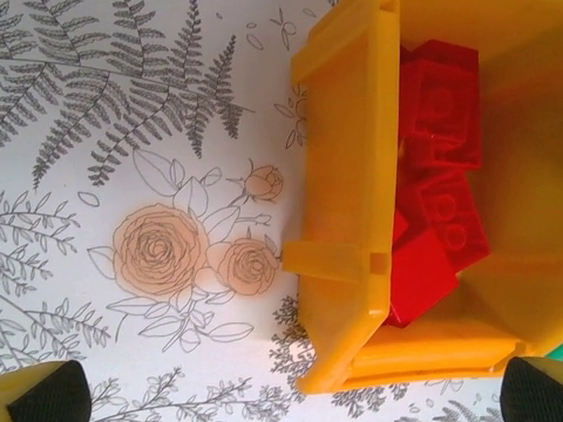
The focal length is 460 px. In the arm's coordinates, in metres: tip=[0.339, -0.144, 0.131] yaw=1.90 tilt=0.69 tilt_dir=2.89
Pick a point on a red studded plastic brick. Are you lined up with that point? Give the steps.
Red studded plastic brick: at (424, 278)
Going straight down, the gripper lands at: (183, 320)
Error right in the image ≈ 0.102 m
Error up in the image ≈ 0.016 m
Image right, in the arm's axes = (cos(yaw), sin(yaw)) = (cos(1.90), sin(1.90)) = (-0.323, 0.946)
Image up, in the arm's axes = (-sin(yaw), cos(yaw)) = (-0.946, -0.323)
Move = error right × image right + error up × image up = 0.102 × (-0.323, 0.946) + 0.016 × (-0.946, -0.323) = (-0.048, 0.091) m
Goal = tip + move = (0.339, -0.144) + (-0.048, 0.091) = (0.291, -0.053) m
Length of the move = √((-0.048)² + 0.091²) = 0.103 m
Lined up (within 0.02 m)? 0.103 ≥ 0.02, so no
